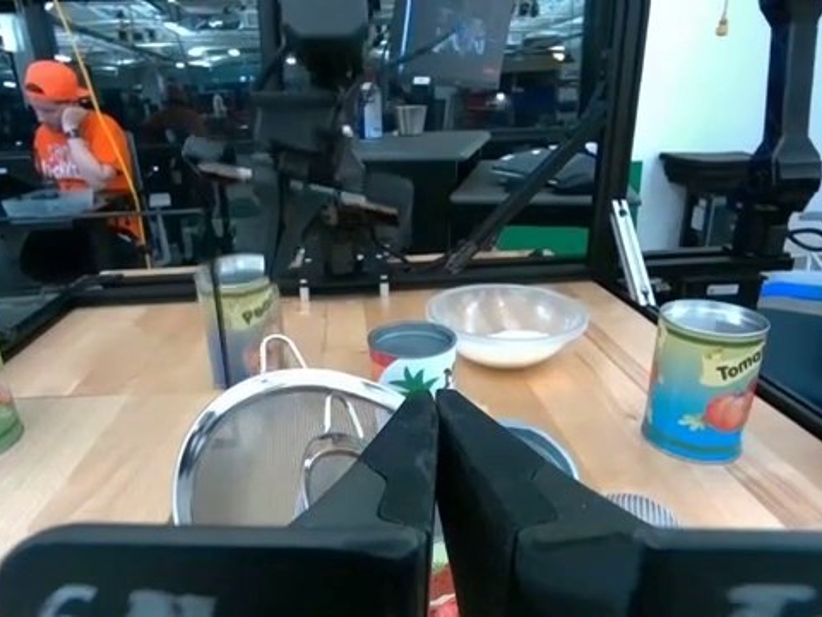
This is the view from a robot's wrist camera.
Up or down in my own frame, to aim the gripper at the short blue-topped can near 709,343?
down
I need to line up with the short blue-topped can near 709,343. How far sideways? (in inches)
8.2 in right
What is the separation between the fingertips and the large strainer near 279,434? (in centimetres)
around 20.6 cm
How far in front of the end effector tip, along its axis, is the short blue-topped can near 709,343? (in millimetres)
around 239 mm
